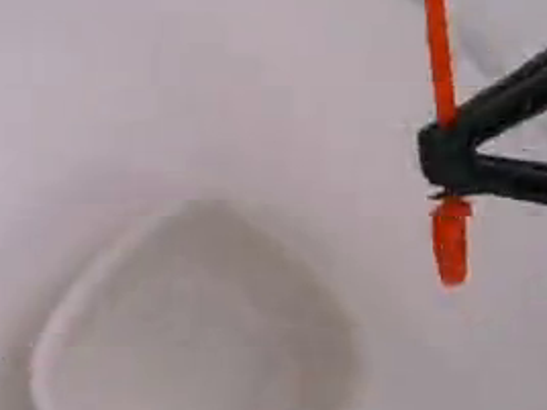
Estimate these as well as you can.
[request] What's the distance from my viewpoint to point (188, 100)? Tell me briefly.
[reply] The distance from the camera to point (188, 100) is 53.8 cm.
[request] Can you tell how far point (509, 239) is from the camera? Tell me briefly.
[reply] Relative to the camera, point (509, 239) sits at a depth of 70.6 cm.
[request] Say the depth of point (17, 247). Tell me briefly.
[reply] The estimated depth of point (17, 247) from the camera is 38.4 cm.
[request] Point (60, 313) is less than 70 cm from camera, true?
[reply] Yes
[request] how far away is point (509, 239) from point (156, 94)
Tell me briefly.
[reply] Straight-line distance, point (156, 94) to point (509, 239): 35.0 cm.
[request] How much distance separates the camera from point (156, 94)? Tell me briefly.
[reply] The distance between the lens and point (156, 94) is 52.2 cm.
